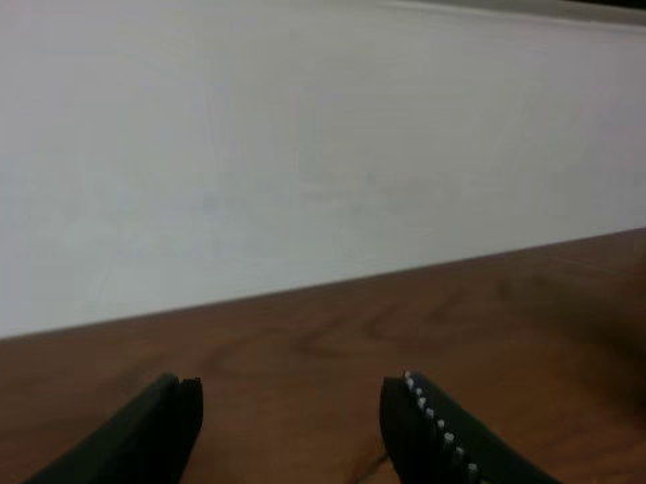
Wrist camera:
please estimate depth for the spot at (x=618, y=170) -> About 31.9 inches.
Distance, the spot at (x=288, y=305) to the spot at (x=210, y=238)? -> About 5.7 inches.
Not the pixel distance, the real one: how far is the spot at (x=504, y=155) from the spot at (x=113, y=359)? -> About 23.2 inches.
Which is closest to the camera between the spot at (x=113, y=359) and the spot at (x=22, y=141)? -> The spot at (x=22, y=141).
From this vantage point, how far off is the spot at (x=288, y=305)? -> About 23.1 inches.
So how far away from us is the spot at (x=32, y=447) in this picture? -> About 14.6 inches.
